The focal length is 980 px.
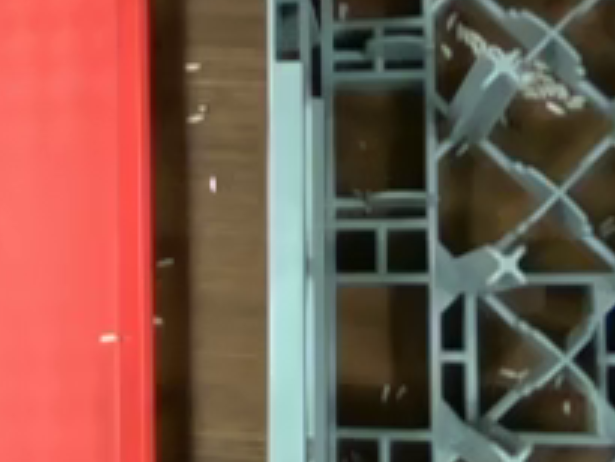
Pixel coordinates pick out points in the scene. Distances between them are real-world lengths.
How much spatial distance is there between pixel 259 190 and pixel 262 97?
35 mm

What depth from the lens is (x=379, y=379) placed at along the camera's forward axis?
34.6 cm

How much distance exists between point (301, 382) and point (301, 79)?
7.9 centimetres

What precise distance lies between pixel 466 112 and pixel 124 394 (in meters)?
0.154

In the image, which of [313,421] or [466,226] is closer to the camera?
[313,421]

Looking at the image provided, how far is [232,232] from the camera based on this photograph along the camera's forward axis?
0.355m

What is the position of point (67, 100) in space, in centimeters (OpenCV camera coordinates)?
(-9.1, -5.0, 36.0)

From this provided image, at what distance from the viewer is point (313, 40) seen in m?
0.334

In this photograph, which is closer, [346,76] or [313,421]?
[313,421]

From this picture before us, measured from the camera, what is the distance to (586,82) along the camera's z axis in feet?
1.116

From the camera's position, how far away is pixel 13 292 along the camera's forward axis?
35.4 cm

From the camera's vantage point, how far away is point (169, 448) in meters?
0.348

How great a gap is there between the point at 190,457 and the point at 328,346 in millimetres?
66

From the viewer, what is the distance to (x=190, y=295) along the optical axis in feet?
1.159

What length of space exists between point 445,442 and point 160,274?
11.4cm

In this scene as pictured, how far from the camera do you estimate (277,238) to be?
257mm

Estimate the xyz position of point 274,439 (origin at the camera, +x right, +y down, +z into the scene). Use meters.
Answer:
(-0.009, 0.053, 0.252)

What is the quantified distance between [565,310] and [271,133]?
0.135m

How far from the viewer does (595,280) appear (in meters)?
0.337

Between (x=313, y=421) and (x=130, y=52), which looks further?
(x=130, y=52)

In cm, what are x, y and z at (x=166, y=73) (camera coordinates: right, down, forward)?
(-5.3, -5.9, 36.1)
